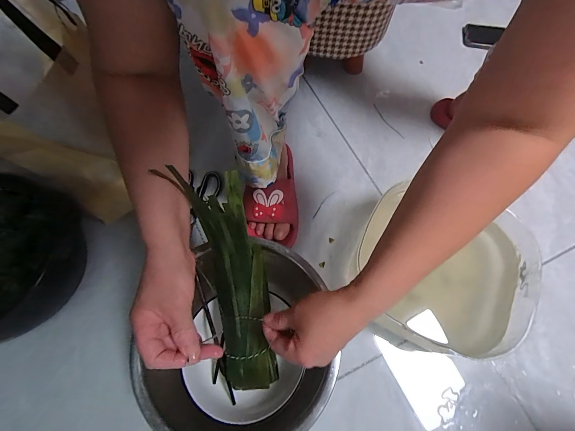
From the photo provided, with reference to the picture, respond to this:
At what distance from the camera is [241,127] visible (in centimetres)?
33.6

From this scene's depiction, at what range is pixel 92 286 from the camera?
1.743 feet

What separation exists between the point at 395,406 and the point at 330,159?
0.46 m

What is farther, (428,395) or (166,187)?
(428,395)

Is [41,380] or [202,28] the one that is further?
[41,380]

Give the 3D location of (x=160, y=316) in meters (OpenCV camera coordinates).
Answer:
(-0.127, 0.101, 0.290)

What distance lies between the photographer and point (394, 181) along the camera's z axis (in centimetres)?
60.0

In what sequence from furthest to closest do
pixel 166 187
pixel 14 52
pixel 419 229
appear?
pixel 14 52 > pixel 166 187 > pixel 419 229

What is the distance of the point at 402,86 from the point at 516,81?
0.56m

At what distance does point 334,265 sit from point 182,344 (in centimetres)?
31.2

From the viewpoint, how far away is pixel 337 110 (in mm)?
671

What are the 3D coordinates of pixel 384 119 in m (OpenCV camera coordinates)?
(0.220, -0.220, 0.660)

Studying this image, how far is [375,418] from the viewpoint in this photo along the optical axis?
45.2 centimetres

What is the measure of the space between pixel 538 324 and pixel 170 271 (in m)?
0.59

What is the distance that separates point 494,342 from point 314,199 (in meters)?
0.37

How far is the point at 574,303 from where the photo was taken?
0.51 meters

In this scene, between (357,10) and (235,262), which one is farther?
(357,10)

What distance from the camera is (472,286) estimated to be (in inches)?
19.58

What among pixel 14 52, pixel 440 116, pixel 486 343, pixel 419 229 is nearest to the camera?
pixel 419 229

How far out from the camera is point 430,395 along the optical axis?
464mm

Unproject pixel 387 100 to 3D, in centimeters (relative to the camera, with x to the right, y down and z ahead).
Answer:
(23.4, -27.0, 68.1)

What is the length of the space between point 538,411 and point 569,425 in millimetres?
47

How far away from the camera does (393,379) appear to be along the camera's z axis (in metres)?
0.48
